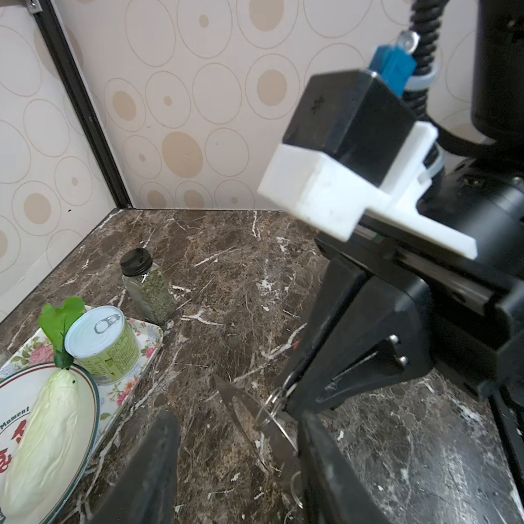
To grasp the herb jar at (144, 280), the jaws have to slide left.
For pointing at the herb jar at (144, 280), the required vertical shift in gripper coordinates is down.
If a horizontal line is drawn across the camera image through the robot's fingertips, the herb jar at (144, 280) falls above it.
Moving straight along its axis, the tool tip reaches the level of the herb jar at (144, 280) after 283 mm.
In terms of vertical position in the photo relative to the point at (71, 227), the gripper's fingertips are further down.
